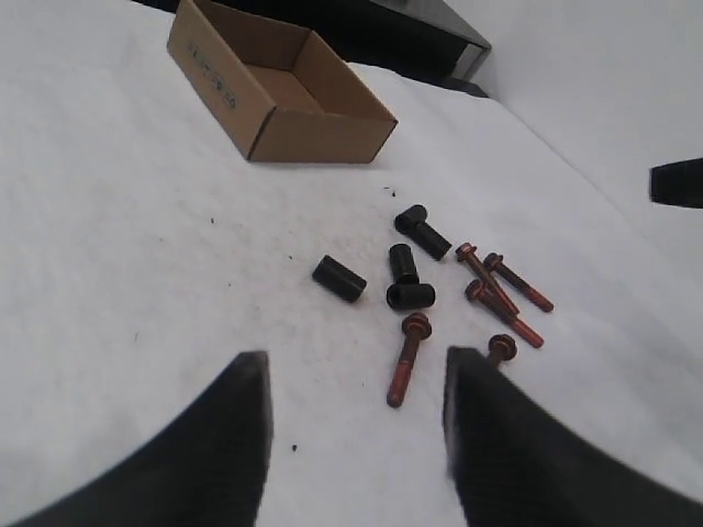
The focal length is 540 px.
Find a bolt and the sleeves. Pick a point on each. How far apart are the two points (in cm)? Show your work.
Bolt: at (406, 356), depth ≈ 33.0 cm
Sleeves: at (338, 278), depth ≈ 34.5 cm
Gap across the image ≈ 6.3 cm
Depth gap = 34.5 − 33.0 = 1.5 cm
Distance = √(gap across the image² + depth gap²) = √(6.3² + 1.5²) = 6.5 cm
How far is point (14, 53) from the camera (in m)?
0.37
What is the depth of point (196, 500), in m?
0.07
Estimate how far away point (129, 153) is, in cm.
35.3
